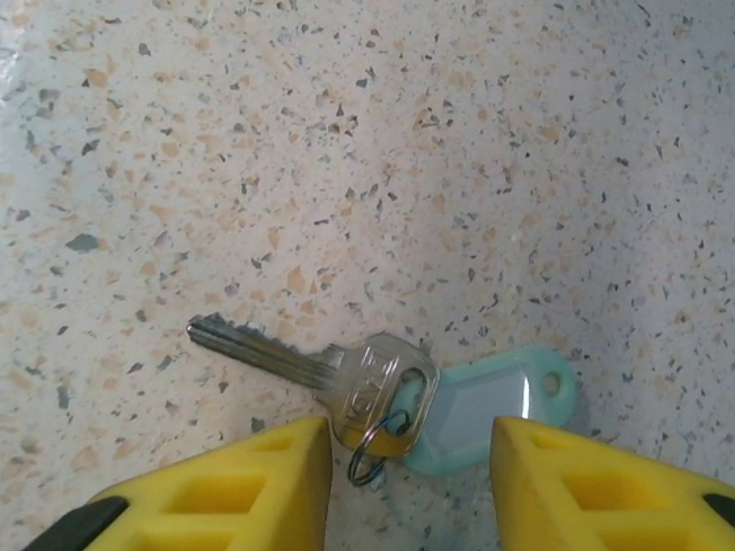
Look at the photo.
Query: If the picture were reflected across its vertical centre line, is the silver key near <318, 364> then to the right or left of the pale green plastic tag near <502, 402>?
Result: right
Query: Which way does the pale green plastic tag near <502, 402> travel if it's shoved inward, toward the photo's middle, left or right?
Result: left
